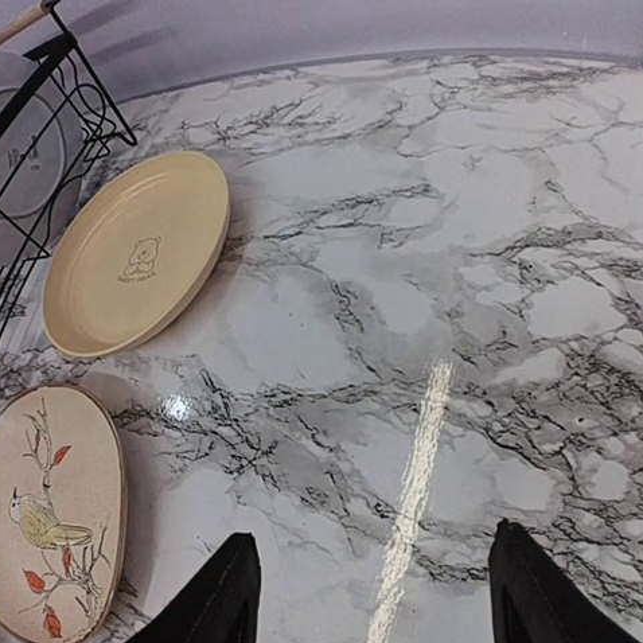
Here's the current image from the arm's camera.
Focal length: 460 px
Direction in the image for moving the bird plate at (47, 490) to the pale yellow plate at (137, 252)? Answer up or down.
up
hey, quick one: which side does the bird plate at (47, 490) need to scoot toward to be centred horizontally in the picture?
right
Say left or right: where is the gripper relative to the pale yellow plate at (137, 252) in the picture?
right
